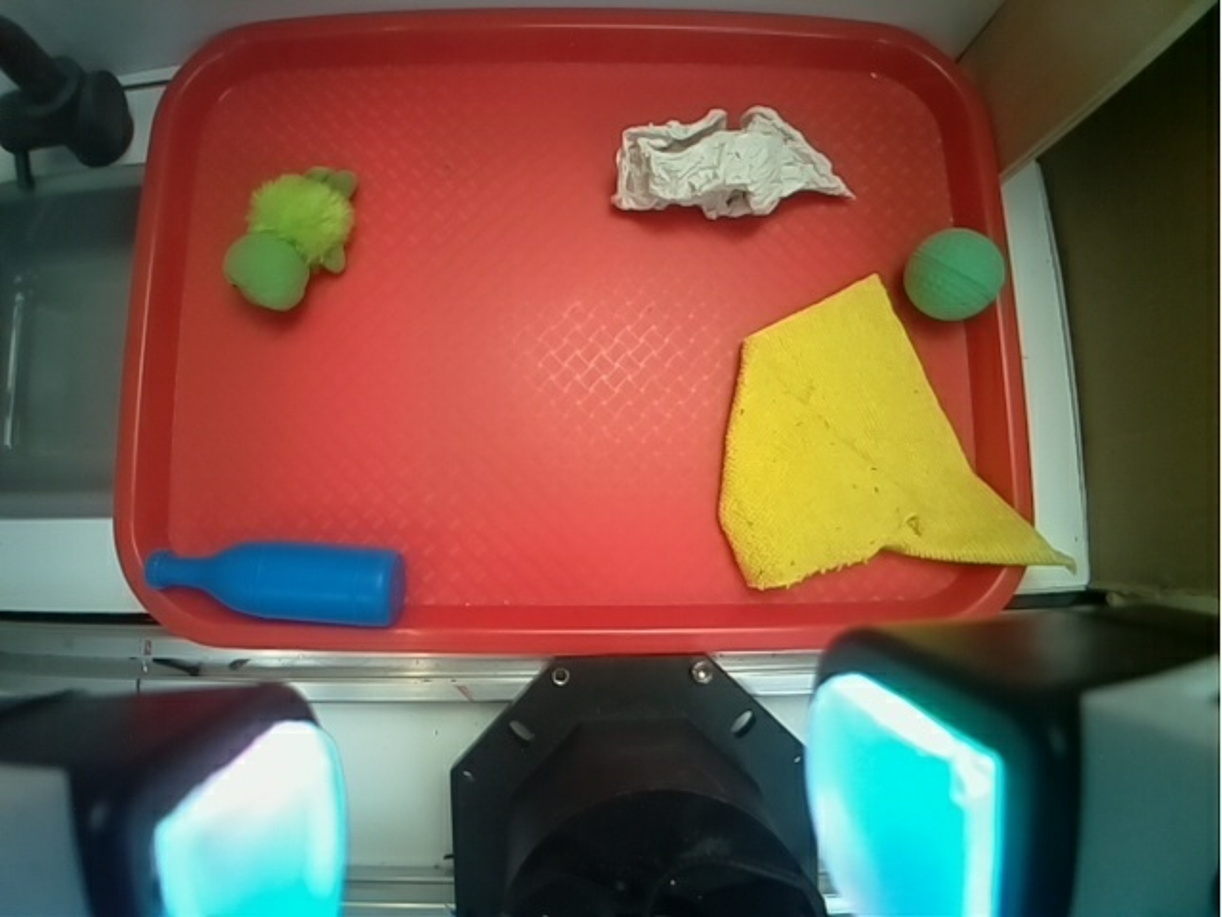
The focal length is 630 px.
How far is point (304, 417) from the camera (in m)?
0.292
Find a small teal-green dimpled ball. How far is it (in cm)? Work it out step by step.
Location: (953, 276)
Opposite edges: (904, 275), (1005, 275)
Span in the image = 1005 - 904 = 101 px
Physical span ≈ 4.4 cm
Distance = focal length · physical span / span in the image = 630 · 4.4 / 101 = 27.4 cm
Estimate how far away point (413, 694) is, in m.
0.284
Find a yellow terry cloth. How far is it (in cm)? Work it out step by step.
Location: (841, 449)
Opposite edges: (740, 570), (951, 425)
Span in the image = √((951 - 740)² + (570 - 425)²) = 256 px
Physical span ≈ 12.3 cm
Distance = focal length · physical span / span in the image = 630 · 12.3 / 256 = 30.3 cm
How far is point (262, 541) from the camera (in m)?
0.271
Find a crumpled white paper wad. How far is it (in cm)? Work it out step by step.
Location: (720, 163)
Opposite edges: (617, 171), (823, 156)
Span in the image = √((823 - 617)² + (171 - 156)²) = 207 px
Physical span ≈ 10.2 cm
Distance = focal length · physical span / span in the image = 630 · 10.2 / 207 = 31.0 cm
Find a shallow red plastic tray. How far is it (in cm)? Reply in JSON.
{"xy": [535, 478], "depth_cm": 29.3}
